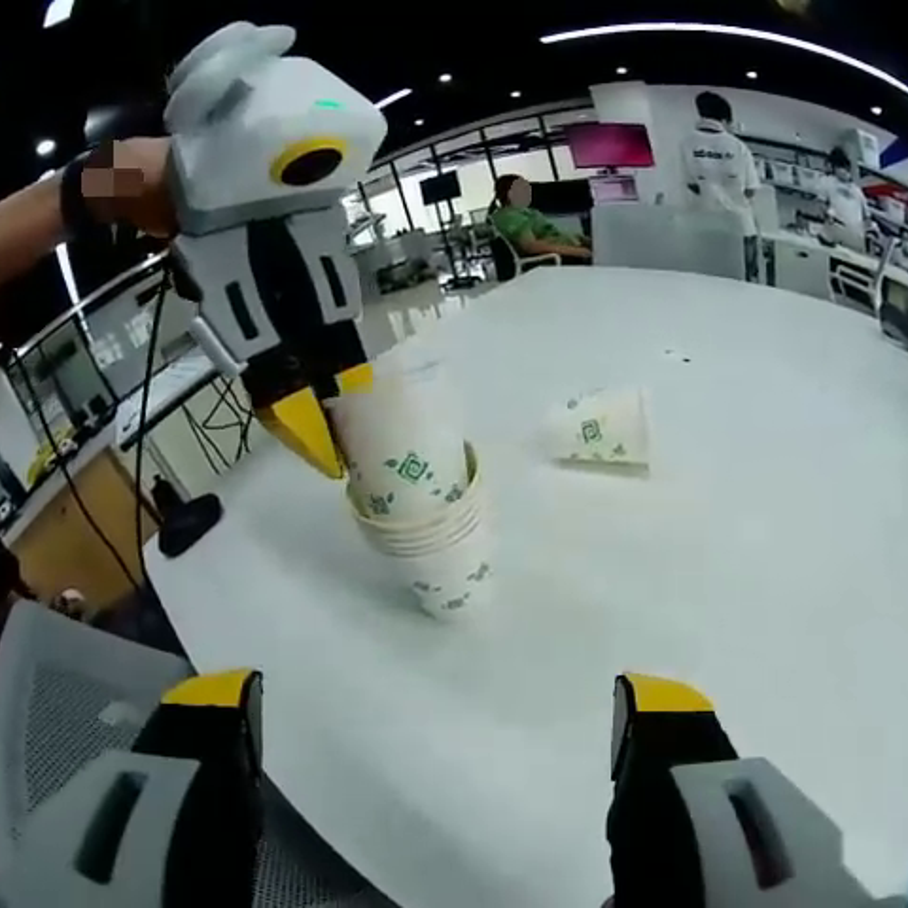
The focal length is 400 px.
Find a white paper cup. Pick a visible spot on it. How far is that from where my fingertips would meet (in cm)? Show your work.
Where the fingertips would meet: pixel (467, 643), depth ≈ 12.8 cm
White paper cup: pixel (398, 426), depth ≈ 17.4 cm
Ahead = object depth - fingertip depth = 17.4 - 12.8 = 4.6 cm
Right of the fingertips ≈ -2.7 cm
Down from the fingertips ≈ -8.0 cm
Distance = √(ahead² + right² + down²) = √(4.6² + (-2.7)² + (-8.0)²) = 9.6 cm
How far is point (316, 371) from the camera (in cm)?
17.4
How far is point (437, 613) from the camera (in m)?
0.249
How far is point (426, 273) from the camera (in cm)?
464.0
